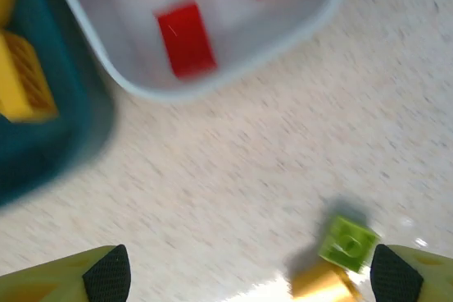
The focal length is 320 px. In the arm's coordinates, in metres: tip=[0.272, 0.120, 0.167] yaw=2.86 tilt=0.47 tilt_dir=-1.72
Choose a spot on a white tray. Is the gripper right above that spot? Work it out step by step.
White tray: at (310, 20)
Where the gripper would land: (263, 189)
Gap right in the image ~ 0.031 m
Gap up in the image ~ 0.107 m
Image right, in the arm's axes = (cos(yaw), sin(yaw)) = (cos(2.86), sin(2.86)) = (-0.961, 0.278)
Image up, in the arm's axes = (-sin(yaw), cos(yaw)) = (-0.278, -0.961)
Move = gap right * image right + gap up * image up = 0.031 * (-0.961, 0.278) + 0.107 * (-0.278, -0.961) = (-0.060, -0.094) m
New position = tip + move = (0.272, 0.120) + (-0.060, -0.094) = (0.212, 0.026) m
Length of the move = sqrt((-0.060)**2 + (-0.094)**2) = 0.112 m
Lined up (within 0.02 m)? 0.112 >= 0.02, so no
